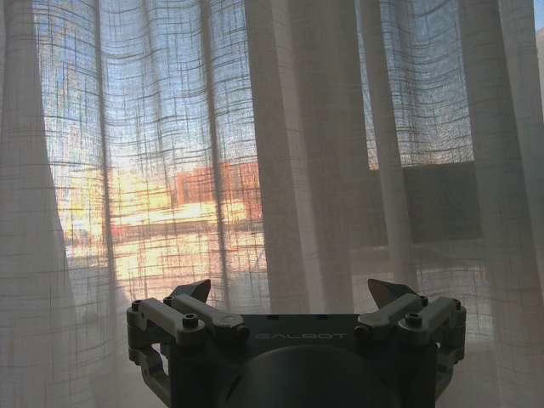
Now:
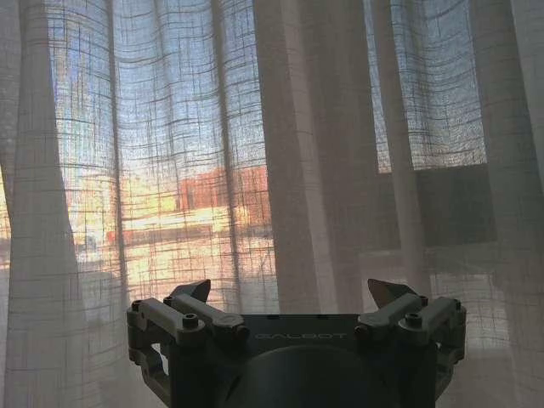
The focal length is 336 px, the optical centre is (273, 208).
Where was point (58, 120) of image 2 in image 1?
[43, 117]
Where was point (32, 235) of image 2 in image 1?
[17, 232]
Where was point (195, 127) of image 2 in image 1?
[184, 124]
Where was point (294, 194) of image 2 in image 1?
[284, 191]
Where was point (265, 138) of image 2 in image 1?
[253, 136]
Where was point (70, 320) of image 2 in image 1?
[56, 319]
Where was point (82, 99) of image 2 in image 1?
[68, 96]
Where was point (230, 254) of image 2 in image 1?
[218, 251]
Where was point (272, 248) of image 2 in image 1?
[259, 246]
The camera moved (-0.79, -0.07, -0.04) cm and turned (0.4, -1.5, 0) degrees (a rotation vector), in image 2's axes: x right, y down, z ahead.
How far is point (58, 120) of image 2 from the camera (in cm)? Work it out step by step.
Match in image 1: (43, 117)
Lens distortion: small
With the camera's turn undone = (43, 117) rotated by (-0.4, 1.5, 0) degrees = (56, 121)
Shift in x = 56 - 58 = -2 px, too small to triangulate
Estimated depth: about 159.4 cm
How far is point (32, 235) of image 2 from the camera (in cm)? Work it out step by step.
Match in image 1: (17, 232)
Lens distortion: small
With the camera's turn undone = (17, 232) rotated by (-0.4, 1.5, 0) degrees = (31, 234)
Shift in x = 31 - 32 = -1 px, too small to triangulate
Estimated depth: about 153.6 cm
